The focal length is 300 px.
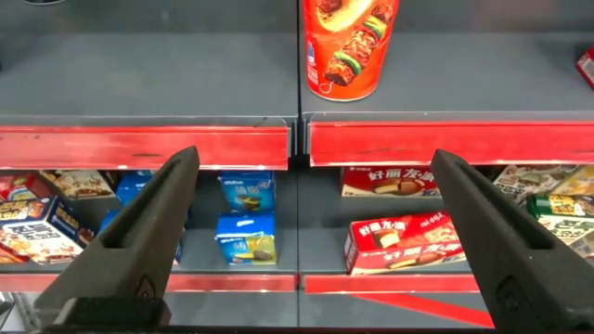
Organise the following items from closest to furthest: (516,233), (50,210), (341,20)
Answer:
(516,233) → (341,20) → (50,210)

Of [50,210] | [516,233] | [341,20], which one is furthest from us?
[50,210]

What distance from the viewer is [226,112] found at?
0.971 feet

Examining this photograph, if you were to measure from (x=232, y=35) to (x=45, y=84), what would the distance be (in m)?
0.20

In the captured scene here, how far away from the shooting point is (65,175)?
0.57 meters

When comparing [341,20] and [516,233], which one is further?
[341,20]

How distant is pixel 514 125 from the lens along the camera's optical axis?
302mm

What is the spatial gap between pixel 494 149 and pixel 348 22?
0.20 metres

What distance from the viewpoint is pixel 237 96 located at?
0.31 m

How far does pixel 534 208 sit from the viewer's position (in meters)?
0.50

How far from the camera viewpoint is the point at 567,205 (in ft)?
1.64

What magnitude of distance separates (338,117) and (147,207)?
9.63 inches

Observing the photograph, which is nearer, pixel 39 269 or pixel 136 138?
pixel 136 138

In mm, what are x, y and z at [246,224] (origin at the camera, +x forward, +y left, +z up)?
(505, 83, -97)

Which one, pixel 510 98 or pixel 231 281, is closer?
pixel 510 98

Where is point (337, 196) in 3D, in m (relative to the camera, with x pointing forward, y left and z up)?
(0.666, -0.089, -0.066)

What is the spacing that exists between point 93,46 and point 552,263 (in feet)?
1.44

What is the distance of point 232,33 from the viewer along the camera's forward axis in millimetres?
376

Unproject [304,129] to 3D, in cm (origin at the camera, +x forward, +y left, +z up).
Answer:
(30.6, -0.8, 3.7)

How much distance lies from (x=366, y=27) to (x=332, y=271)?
446mm

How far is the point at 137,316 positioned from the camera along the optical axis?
0.06m

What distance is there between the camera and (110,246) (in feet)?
0.26

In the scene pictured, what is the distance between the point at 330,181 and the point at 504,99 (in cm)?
41.1
